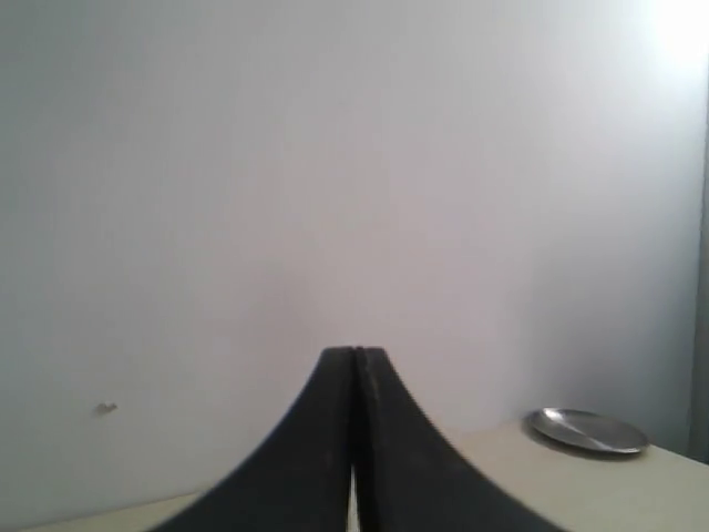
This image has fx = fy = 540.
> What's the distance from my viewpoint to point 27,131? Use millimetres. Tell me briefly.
The distance from the camera to point 27,131 is 599 millimetres.
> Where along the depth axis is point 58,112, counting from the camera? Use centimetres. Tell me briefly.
The depth of point 58,112 is 61.1 centimetres.
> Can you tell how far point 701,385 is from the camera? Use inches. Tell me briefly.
The estimated depth of point 701,385 from the camera is 48.9 inches.
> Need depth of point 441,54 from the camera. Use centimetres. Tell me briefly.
The camera is separated from point 441,54 by 84.9 centimetres.
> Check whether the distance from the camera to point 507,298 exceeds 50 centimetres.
Yes
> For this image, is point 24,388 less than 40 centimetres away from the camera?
No
